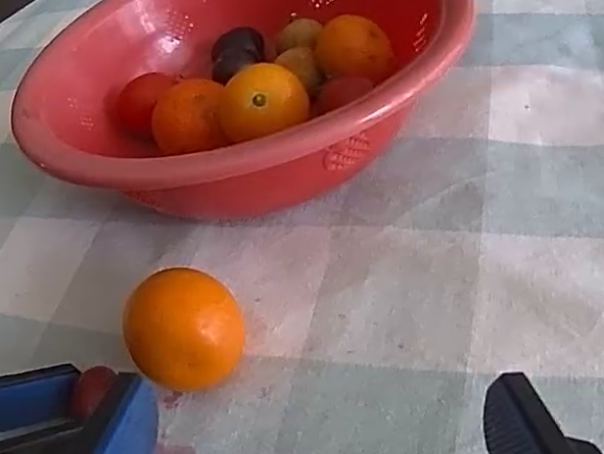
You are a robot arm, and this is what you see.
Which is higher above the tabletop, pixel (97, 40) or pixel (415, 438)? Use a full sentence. The one that's higher is pixel (97, 40).
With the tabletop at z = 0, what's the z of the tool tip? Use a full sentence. The fingertips are 0.047 meters off the tabletop.
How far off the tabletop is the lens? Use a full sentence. The lens's height over the tabletop is 0.166 meters.
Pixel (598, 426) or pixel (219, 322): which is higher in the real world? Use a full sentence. Of pixel (598, 426) and pixel (219, 322), pixel (219, 322) is higher.
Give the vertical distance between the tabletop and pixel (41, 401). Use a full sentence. Pixel (41, 401) is 0.017 meters above the tabletop.
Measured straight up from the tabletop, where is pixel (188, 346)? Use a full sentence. Measured up from the tabletop, pixel (188, 346) is at 0.025 meters.
